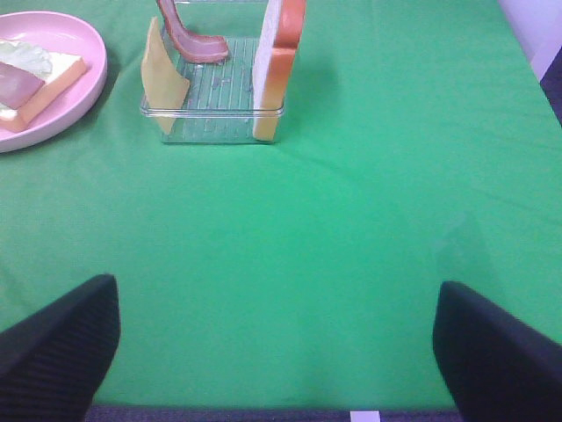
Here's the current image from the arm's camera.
How far is the white bread slice located at [284, 19] from my fingertips? Answer: 27.8 cm.
How far is the bacon strip located at [20, 83] from the end effector fingertips? Answer: I'd put it at 42.9 cm.
By how much should the gripper move forward to bring its tips level with the cheese slice located at [167, 87]? Answer: Roughly 34.7 cm.
Based on the wrist camera, what up or down move of the end effector aligns it with the cheese slice located at [167, 87]? Answer: Estimate: 1.6 cm up.
